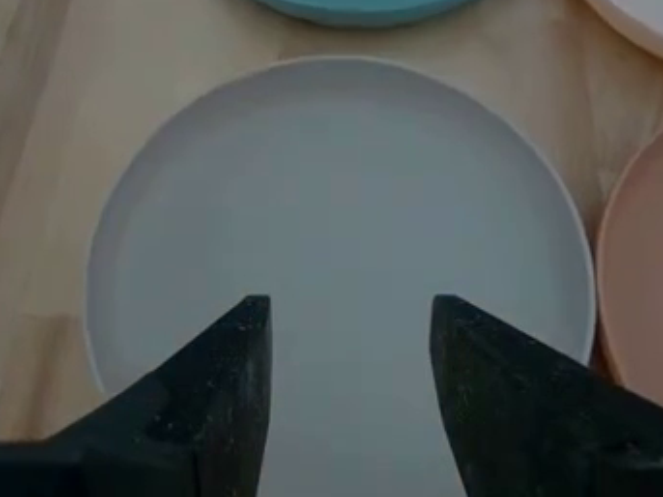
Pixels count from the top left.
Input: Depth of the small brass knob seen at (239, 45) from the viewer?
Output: I can't spot any small brass knob.
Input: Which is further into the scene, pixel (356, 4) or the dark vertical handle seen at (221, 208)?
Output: I don't see the dark vertical handle anywhere in the frame.
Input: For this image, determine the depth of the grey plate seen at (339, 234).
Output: 253 mm
